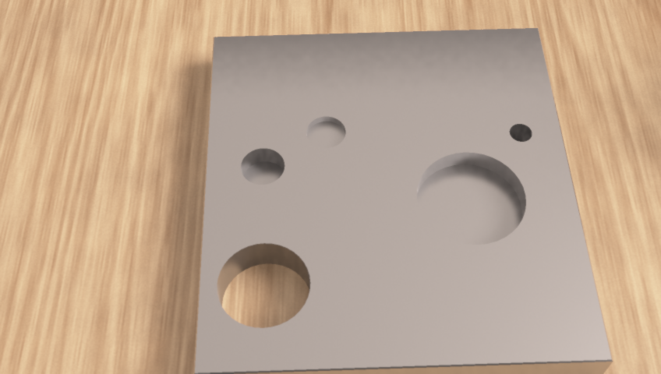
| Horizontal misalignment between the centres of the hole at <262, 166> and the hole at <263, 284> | 5.2 cm |
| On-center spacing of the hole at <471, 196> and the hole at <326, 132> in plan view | 6.4 cm |
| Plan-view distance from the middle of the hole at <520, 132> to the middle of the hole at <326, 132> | 7.9 cm |
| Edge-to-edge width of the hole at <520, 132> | 0.9 cm |
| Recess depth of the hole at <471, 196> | 0.9 cm |
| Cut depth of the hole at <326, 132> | 0.3 cm |
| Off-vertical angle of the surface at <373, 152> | 90 deg |
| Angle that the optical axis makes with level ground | 57 deg |
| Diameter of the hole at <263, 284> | 3.4 cm |
